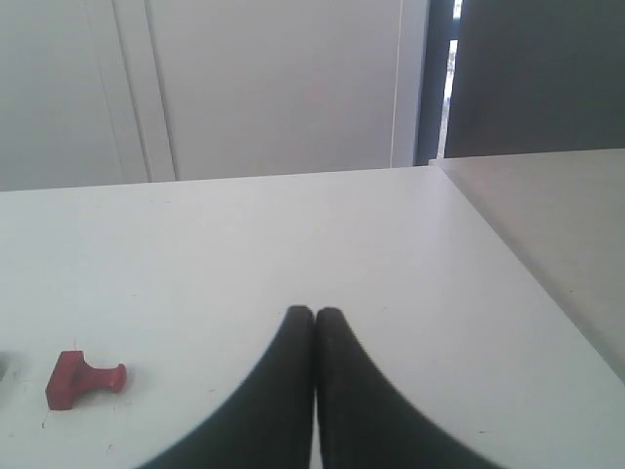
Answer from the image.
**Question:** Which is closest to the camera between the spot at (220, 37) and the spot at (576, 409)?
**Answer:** spot at (576, 409)

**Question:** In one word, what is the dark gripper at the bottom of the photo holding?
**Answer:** Nothing

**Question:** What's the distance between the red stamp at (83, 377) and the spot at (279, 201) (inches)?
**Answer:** 13.9

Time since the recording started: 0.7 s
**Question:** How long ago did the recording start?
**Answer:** The recording started 0.7 s ago.

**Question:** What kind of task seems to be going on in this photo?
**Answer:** It looks like a tabletop handling task, but the exact goal isn't clear from the photo.

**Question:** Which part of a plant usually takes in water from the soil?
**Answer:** The roots usually take in water from the soil.

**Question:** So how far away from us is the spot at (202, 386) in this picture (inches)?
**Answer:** 15.5

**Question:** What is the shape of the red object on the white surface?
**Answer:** It has a blocky rectangular part joined to a narrower neck that flares out at the end.

